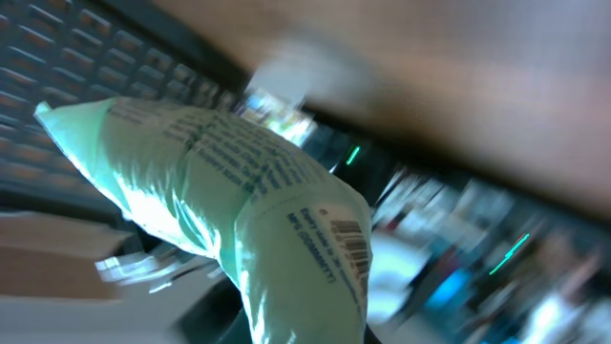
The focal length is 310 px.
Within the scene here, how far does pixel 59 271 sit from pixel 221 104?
71.9 cm

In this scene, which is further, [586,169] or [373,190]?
[373,190]

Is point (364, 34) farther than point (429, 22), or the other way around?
point (364, 34)

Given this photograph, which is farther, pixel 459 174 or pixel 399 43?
pixel 459 174

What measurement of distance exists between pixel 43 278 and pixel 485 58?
1.042 meters

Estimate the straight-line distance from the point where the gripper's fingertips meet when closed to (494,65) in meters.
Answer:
0.100

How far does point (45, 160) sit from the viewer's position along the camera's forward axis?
1.141ft

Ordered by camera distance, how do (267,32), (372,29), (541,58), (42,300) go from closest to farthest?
(541,58)
(372,29)
(267,32)
(42,300)

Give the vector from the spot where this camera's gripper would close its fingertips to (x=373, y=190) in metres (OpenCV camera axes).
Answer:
(0.077, -0.013, 0.243)

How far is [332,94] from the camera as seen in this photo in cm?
29.7

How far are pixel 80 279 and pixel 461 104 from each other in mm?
1018

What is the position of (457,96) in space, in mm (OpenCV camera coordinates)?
(76, -37, 151)

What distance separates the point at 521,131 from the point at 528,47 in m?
0.076

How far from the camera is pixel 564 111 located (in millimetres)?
113

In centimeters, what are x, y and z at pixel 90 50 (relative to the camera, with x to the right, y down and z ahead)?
(-23.6, -13.4, 34.0)

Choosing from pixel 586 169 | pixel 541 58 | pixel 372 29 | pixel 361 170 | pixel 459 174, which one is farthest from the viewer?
pixel 361 170

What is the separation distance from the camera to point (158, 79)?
0.392 metres

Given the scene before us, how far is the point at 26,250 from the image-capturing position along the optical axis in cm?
74.1

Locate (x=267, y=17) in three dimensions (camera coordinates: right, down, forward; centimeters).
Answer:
(-2.1, -9.2, 18.6)

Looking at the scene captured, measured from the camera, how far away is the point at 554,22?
0.250 feet

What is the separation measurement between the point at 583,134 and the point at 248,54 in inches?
11.58

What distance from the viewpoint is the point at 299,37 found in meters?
0.191

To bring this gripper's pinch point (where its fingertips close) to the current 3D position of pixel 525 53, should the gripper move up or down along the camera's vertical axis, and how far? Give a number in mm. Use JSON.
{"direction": "up", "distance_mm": 71}

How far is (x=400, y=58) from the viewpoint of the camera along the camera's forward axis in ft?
0.472

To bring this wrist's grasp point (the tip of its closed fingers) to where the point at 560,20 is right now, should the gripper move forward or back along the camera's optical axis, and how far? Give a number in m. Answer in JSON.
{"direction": "back", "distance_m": 0.020}

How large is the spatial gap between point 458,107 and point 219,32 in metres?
0.237

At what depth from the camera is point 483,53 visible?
104 millimetres
